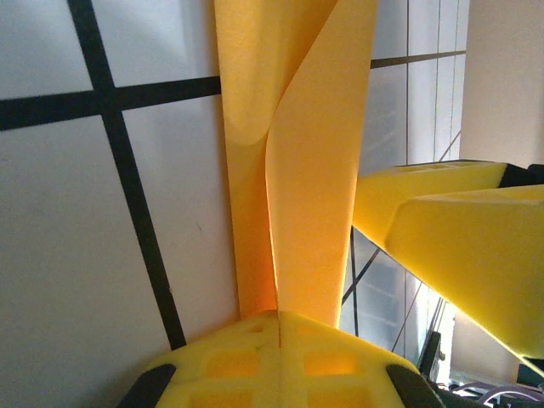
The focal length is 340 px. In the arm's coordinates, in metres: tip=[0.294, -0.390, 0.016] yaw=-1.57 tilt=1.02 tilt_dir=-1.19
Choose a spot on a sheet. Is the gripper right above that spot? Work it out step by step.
Sheet: pixel (306, 170)
Where the gripper would land: (251, 320)
Error right in the picture ≈ 0.010 m
Error up in the picture ≈ 0.044 m
Picture right, in the arm's axes = (cos(yaw), sin(yaw)) = (cos(-1.57), sin(-1.57)) = (0.001, -1.000)
Picture up, in the arm's axes = (-sin(yaw), cos(yaw)) = (1.000, 0.001)
Move = error right * picture right + error up * picture up = 0.010 * (0.001, -1.000) + 0.044 * (1.000, 0.001) = (0.044, -0.010) m
New position = tip + move = (0.294, -0.390) + (0.044, -0.010) = (0.338, -0.400) m
Distance to move = sqrt(0.044^2 + (-0.010)^2) = 0.045 m
Lined up (within 0.02 m)? 0.045 >= 0.02, so no
